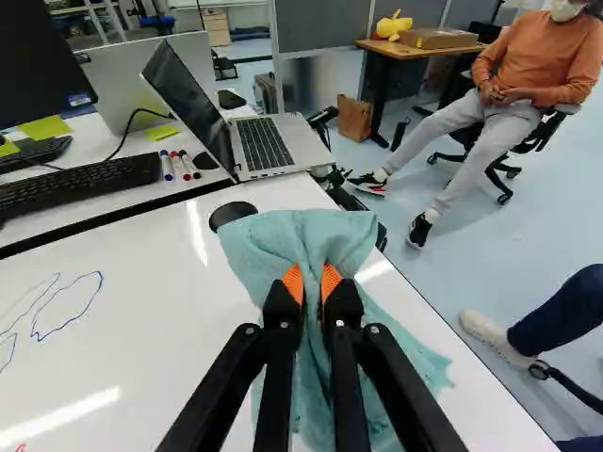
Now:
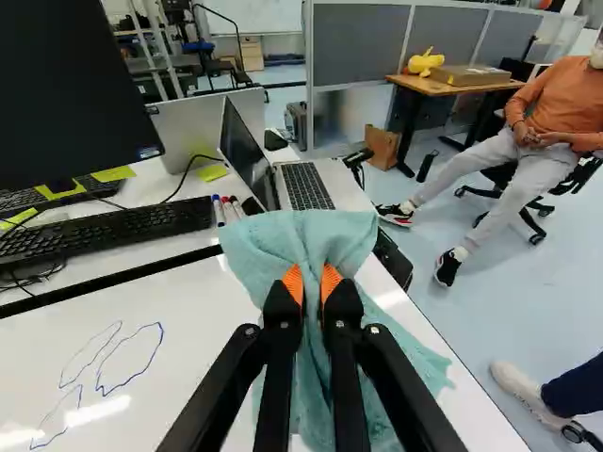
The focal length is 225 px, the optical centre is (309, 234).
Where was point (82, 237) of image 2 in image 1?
[19, 197]
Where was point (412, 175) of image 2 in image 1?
[386, 145]
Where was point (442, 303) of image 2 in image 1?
[415, 263]
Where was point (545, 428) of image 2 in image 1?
[514, 369]
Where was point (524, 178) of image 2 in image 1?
[489, 137]
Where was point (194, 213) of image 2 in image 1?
[138, 168]
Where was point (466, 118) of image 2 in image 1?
[438, 86]
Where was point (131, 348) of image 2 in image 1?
[68, 296]
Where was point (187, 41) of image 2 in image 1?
[144, 16]
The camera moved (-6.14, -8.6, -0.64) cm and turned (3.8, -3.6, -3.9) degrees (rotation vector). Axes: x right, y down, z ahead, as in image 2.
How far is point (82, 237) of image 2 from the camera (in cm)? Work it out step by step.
Same point in image 1: (19, 197)
Lens distortion: too large to triangulate
Estimated depth ≈ 45.3 cm
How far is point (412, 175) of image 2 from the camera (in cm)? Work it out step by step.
Same point in image 1: (386, 145)
Lens distortion: small
Corrected for the turn = (386, 145) rotated by (-3.8, 3.6, 3.9) degrees = (406, 166)
Shift in y = 166 - 175 = -9 px, too small to triangulate
Estimated depth ≈ 208.7 cm
